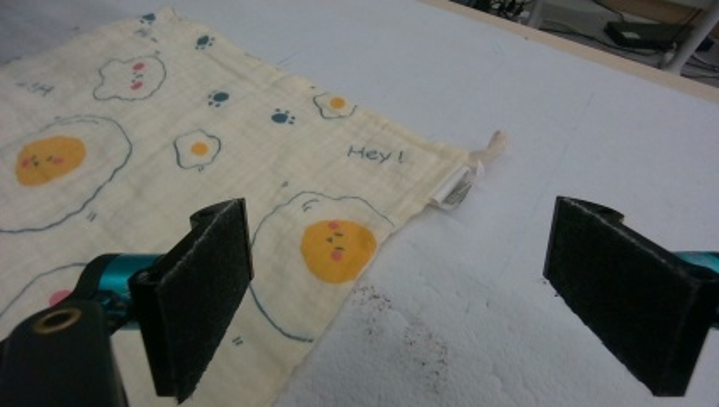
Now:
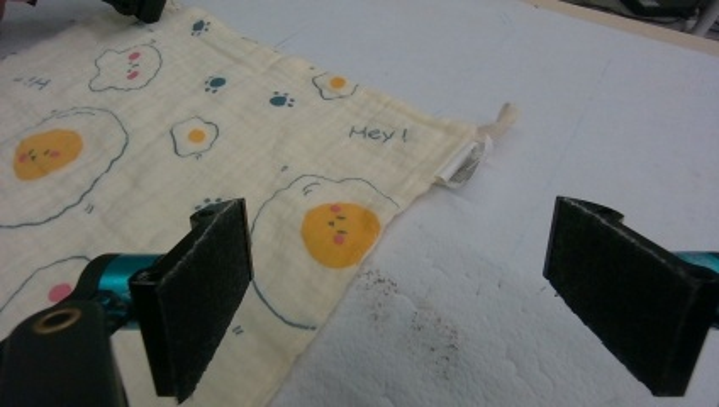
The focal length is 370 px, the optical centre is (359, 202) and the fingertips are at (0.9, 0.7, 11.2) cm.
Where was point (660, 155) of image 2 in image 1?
[637, 185]
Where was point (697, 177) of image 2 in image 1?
[671, 207]
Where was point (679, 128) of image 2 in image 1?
[654, 160]
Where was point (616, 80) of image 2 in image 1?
[598, 112]
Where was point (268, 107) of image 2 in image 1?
[270, 124]
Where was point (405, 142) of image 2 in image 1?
[401, 164]
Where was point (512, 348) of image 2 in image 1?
[498, 364]
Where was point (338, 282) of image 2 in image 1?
[335, 297]
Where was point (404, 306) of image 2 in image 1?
[397, 321]
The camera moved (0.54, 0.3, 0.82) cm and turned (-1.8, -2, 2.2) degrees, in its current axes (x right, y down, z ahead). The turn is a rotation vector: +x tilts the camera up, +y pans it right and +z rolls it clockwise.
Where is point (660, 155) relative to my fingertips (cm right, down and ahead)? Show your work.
Same point in image 1: (637, 185)
Lens distortion: small
Without the rotation = (637, 185) rotated by (1.8, 2, -2.2) degrees = (657, 161)
Disparity in y = 161 − 155 = 6 px, too small to triangulate
Depth ≈ 20.0 cm
Right of the camera ≈ 16.5 cm
Down from the camera ≈ -2.6 cm
Offset = (right, down, depth) − fingertips = (16.5, -2.6, 20.0) − (0.9, 0.7, 11.2) = (15.6, -3.3, 8.8) cm
Between the fingers? no
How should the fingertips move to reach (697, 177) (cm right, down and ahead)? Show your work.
Same point in image 1: (671, 207)
Lens distortion: small
Without the rotation = (671, 207) rotated by (1.8, 2, -2.2) degrees = (694, 183)
Disparity in y = 183 − 177 = 6 px, too small to triangulate
Depth ≈ 19.0 cm
Right of the camera ≈ 17.6 cm
Down from the camera ≈ -1.3 cm
Offset = (right, down, depth) − fingertips = (17.6, -1.3, 19.0) − (0.9, 0.7, 11.2) = (16.7, -2.0, 7.8) cm
Between the fingers? no
